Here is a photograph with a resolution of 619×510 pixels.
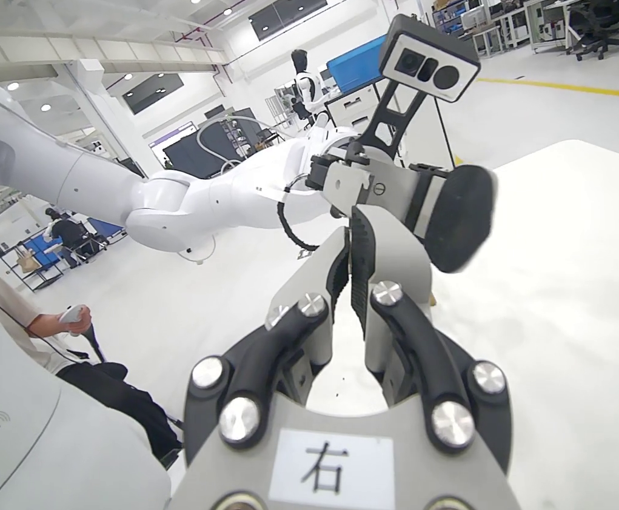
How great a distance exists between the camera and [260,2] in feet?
18.811

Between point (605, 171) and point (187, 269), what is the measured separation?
374.6 centimetres

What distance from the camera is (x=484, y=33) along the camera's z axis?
4.711m

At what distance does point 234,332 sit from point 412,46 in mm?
2015

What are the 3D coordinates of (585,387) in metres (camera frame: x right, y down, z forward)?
(0.234, 0.116, 0.223)

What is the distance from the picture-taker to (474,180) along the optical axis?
0.149m

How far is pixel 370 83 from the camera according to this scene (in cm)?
167.0

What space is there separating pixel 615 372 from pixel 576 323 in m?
0.057

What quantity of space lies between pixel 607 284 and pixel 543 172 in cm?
28.5

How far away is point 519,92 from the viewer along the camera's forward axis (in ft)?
9.975

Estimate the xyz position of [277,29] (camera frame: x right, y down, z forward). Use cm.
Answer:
(-73.6, -504.5, 593.5)

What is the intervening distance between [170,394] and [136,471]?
1686mm

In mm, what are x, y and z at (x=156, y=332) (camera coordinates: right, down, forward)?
(-1344, 688, 2689)

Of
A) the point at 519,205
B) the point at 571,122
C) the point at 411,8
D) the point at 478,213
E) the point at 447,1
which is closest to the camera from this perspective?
the point at 478,213

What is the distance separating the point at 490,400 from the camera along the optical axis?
62 millimetres

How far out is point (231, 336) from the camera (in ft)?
6.516

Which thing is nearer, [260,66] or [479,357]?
[479,357]

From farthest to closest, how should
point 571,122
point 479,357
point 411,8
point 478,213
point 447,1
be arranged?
point 411,8 → point 447,1 → point 571,122 → point 479,357 → point 478,213

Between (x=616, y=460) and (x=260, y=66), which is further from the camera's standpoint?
(x=260, y=66)

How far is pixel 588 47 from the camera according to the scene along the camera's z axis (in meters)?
3.032

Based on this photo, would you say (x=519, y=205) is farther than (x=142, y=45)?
No

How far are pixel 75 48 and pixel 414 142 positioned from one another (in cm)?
588.7

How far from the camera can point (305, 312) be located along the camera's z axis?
0.085 metres
